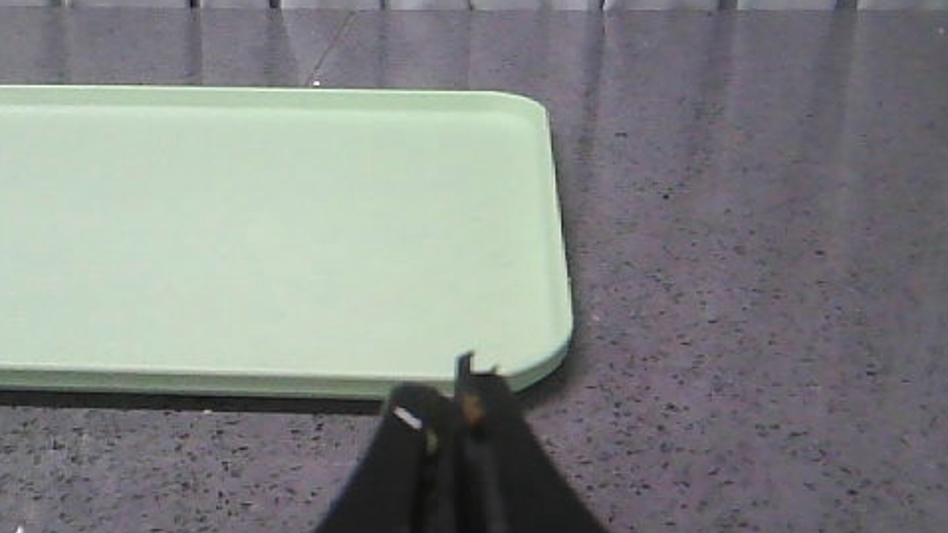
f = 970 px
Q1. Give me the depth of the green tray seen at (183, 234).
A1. Approximately 384 millimetres.

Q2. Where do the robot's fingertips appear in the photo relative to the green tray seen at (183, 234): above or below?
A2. Below.

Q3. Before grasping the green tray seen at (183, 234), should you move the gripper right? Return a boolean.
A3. False

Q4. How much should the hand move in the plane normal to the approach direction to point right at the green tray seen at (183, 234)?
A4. Left 103 millimetres; down 81 millimetres.

